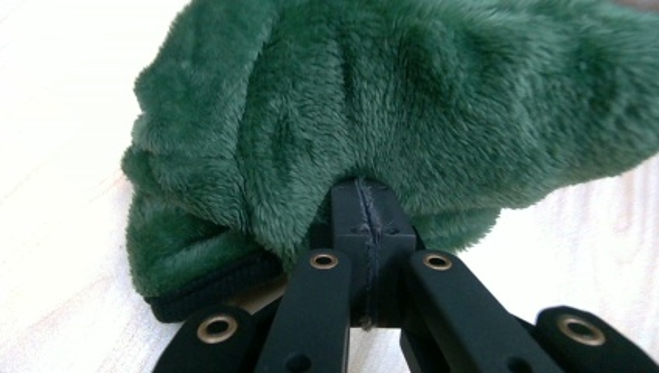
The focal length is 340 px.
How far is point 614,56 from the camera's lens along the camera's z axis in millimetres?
76

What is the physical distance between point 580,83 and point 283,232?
3.19 inches

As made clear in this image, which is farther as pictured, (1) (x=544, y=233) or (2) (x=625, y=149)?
(1) (x=544, y=233)

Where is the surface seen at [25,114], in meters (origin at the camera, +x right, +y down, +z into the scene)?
(-0.128, -0.031, 0.141)

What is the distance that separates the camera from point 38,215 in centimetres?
12.2

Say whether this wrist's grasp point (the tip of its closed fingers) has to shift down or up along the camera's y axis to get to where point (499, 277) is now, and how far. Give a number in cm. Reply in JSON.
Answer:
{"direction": "down", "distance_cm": 2.6}

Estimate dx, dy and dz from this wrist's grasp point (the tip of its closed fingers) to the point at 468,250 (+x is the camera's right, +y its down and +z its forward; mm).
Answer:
(43, 17, 15)

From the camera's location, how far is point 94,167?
13.3cm

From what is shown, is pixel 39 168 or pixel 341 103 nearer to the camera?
pixel 341 103

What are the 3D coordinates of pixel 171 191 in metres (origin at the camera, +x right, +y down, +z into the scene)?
(-0.039, 0.001, 0.084)

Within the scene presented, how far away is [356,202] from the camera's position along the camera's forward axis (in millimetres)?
85

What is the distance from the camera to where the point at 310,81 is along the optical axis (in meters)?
0.097

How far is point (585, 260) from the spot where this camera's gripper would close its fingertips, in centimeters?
9.4

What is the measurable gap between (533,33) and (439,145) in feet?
0.116

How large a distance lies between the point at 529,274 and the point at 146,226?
13.2cm

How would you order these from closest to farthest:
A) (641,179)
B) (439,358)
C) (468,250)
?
(439,358), (468,250), (641,179)

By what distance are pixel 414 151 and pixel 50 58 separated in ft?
0.566

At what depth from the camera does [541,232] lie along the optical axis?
5.30 inches

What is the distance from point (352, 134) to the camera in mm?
101

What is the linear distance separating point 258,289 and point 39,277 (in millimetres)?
79

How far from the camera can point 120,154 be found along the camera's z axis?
13.6cm

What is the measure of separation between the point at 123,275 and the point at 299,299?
8.6 cm

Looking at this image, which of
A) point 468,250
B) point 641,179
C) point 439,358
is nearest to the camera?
point 439,358

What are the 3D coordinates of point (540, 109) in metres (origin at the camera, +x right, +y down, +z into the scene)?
(0.053, -0.019, 0.084)

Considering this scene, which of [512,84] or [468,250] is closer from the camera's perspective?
[512,84]

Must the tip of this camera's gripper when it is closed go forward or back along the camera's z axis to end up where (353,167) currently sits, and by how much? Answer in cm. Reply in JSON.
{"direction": "back", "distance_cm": 2.4}

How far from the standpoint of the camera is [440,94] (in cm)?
9.0
